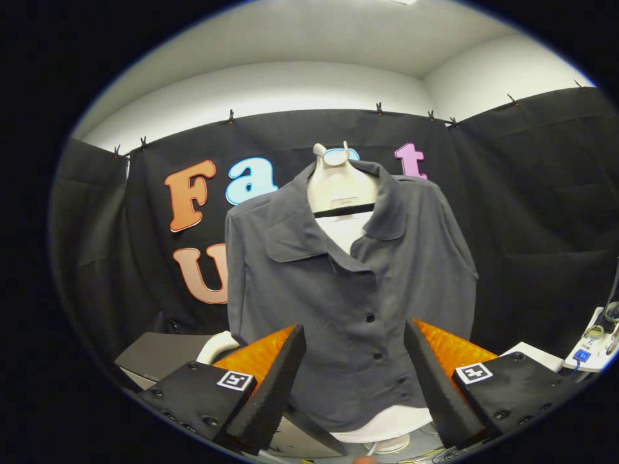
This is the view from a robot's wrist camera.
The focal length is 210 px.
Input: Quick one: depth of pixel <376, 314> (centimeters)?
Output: 29.7 centimeters
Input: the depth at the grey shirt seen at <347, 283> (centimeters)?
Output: 29.5 centimeters
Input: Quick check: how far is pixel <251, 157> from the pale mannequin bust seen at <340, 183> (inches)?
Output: 30.3 inches
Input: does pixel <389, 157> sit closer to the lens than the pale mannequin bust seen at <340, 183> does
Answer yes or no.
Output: No
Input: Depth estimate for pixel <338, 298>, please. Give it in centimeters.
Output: 29.5 centimeters
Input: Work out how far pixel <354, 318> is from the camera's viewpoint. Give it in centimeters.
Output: 29.4 centimeters
